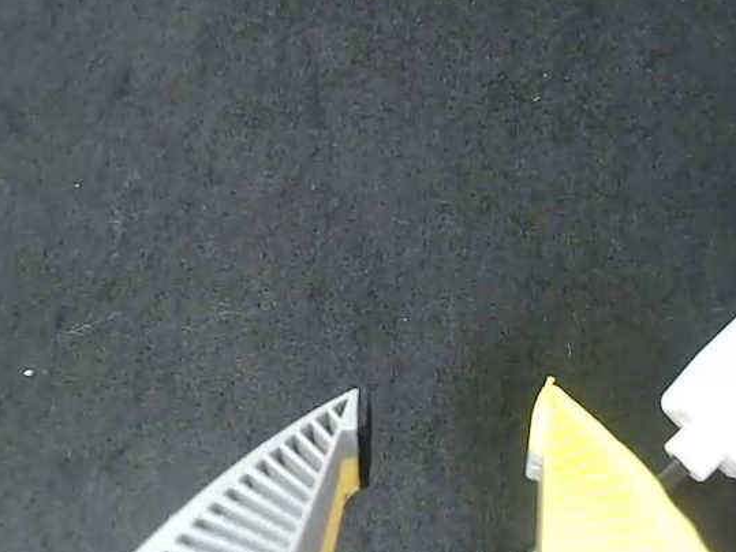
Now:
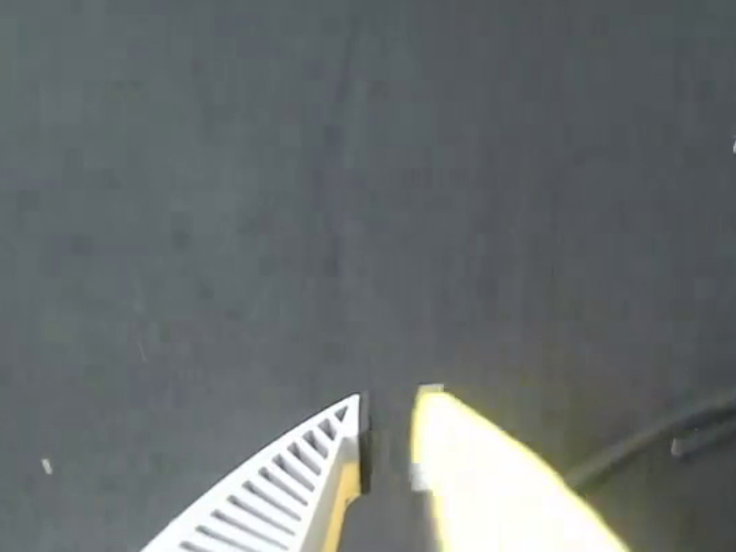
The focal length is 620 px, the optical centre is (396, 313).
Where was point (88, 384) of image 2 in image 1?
[56, 278]
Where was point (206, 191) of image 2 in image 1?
[144, 24]
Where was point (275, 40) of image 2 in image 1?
out of view
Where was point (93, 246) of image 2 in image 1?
[27, 114]
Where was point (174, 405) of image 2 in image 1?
[155, 290]
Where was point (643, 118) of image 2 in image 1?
out of view
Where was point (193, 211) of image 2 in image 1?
[133, 52]
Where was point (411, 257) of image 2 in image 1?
[407, 74]
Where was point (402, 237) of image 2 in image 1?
[392, 49]
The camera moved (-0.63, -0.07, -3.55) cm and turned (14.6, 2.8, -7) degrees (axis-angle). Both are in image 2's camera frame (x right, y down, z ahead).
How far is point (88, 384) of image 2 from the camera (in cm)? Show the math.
Same point in image 1: (56, 278)
Lens distortion: small
Corrected for the turn = (56, 278) rotated by (-14.6, -2.8, 7) degrees = (9, 393)
Shift in x = 9 − 88 = -79 px
Pixels from centre = 9 − 396 = -387 px
Depth = (focal length × move right − pixels from centre × move ahead) ÷ shift = (620 × (-0.63) − (-387) × (-3.55)) ÷ (-79) = (-390.6 − 1373.85) ÷ (-79) = -1764.45 ÷ (-79) = 22.3 cm
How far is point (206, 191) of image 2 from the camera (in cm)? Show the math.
Same point in image 1: (144, 24)
Lens distortion: small
Corrected for the turn = (144, 24) rotated by (-14.6, -2.8, 7) degrees = (157, 168)
Shift in x = 157 − 206 = -49 px
Pixels from centre = 157 − 396 = -239 px
Depth = (focal length × move right − pixels from centre × move ahead) ÷ shift = (620 × (-0.63) − (-239) × (-3.55)) ÷ (-49) = (-390.6 − 848.45) ÷ (-49) = -1239.05 ÷ (-49) = 25.3 cm
